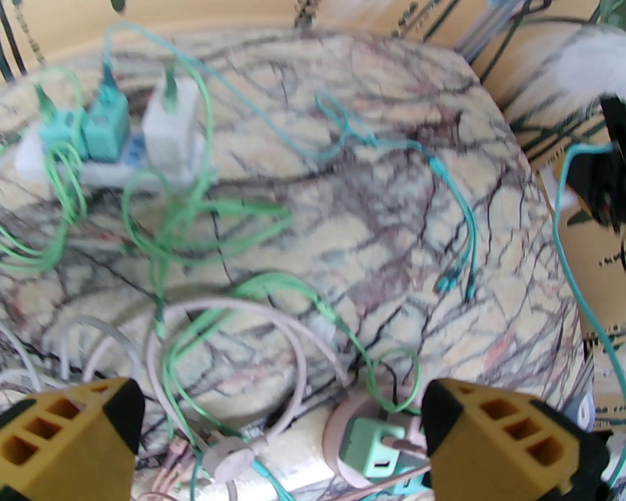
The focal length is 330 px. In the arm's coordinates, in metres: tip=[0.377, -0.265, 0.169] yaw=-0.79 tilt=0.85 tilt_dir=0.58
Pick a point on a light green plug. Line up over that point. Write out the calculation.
Light green plug: at (376, 449)
Where the gripper would land: (222, 369)
Gap right in the picture ≈ 0.094 m
Gap up in the picture ≈ -0.060 m
Picture right, in the arm's axes = (cos(yaw), sin(yaw)) = (cos(-0.79), sin(-0.79)) = (0.704, -0.710)
Picture up, in the arm's axes = (-sin(yaw), cos(yaw)) = (0.710, 0.704)
Move = gap right × picture right + gap up × picture up = 0.094 × (0.704, -0.710) + (-0.060) × (0.710, 0.704) = (0.024, -0.109) m
New position = tip + move = (0.377, -0.265) + (0.024, -0.109) = (0.401, -0.374) m
Distance to move = √(0.024² + (-0.109)²) = 0.112 m
Lined up before moving (within 0.02 m)? 0.112 ≥ 0.02, so no
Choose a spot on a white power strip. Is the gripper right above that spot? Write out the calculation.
White power strip: at (105, 172)
Where the gripper would land: (222, 369)
Gap right in the picture ≈ -0.108 m
Gap up in the picture ≈ 0.145 m
Picture right, in the arm's axes = (cos(yaw), sin(yaw)) = (cos(-0.79), sin(-0.79)) = (0.704, -0.710)
Picture up, in the arm's axes = (-sin(yaw), cos(yaw)) = (0.710, 0.704)
Move = gap right × picture right + gap up × picture up = -0.108 × (0.704, -0.710) + 0.145 × (0.710, 0.704) = (0.027, 0.179) m
New position = tip + move = (0.377, -0.265) + (0.027, 0.179) = (0.404, -0.086) m
Distance to move = √(0.027² + 0.179²) = 0.181 m
Lined up (within 0.02 m)? 0.181 ≥ 0.02, so no
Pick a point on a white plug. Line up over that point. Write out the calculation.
White plug: at (172, 128)
Where the gripper would land: (222, 369)
Gap right in the picture ≈ -0.049 m
Gap up in the picture ≈ 0.148 m
Picture right, in the arm's axes = (cos(yaw), sin(yaw)) = (cos(-0.79), sin(-0.79)) = (0.704, -0.710)
Picture up, in the arm's axes = (-sin(yaw), cos(yaw)) = (0.710, 0.704)
Move = gap right × picture right + gap up × picture up = -0.049 × (0.704, -0.710) + 0.148 × (0.710, 0.704) = (0.071, 0.139) m
New position = tip + move = (0.377, -0.265) + (0.071, 0.139) = (0.448, -0.126) m
Distance to move = √(0.071² + 0.139²) = 0.156 m
Lined up before moving (within 0.02 m)? 0.156 ≥ 0.02, so no
